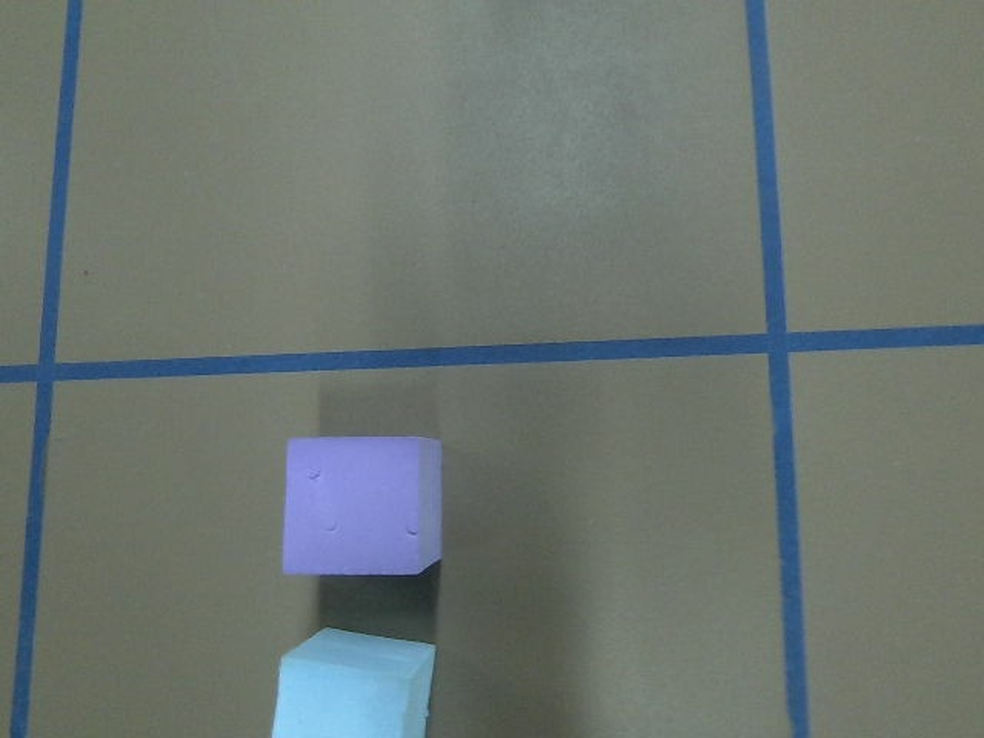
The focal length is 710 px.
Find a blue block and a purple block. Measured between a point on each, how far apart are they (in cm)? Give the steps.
Blue block: at (349, 684), depth ≈ 30.0 cm
Purple block: at (363, 495), depth ≈ 31.3 cm
Offset in the image plane ≈ 7.8 cm
Depth offset = 31.3 - 30.0 = 1.3 cm
Straight-line distance = sqrt(offset in the image plane^2 + depth offset^2) = sqrt(7.8^2 + 1.3^2) = 7.9 cm
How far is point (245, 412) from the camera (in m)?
0.386
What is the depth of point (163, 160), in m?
0.410
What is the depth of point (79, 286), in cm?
40.6
